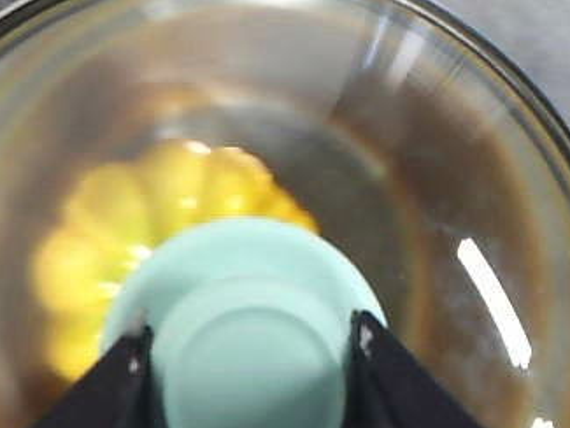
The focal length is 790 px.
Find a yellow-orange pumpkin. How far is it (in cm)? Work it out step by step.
Pixel: (135, 225)
Opposite edges: (37, 301), (262, 164)
Size in the image = √((262 - 37)² + (301 - 164)²) = 263 px
Physical size ≈ 5.4 cm
Depth = focal length × physical size / size in the image = 790 × 5.4 / 263 = 16.2 cm
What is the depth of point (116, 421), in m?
0.093
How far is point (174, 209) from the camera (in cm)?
16.6
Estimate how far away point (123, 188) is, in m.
0.165
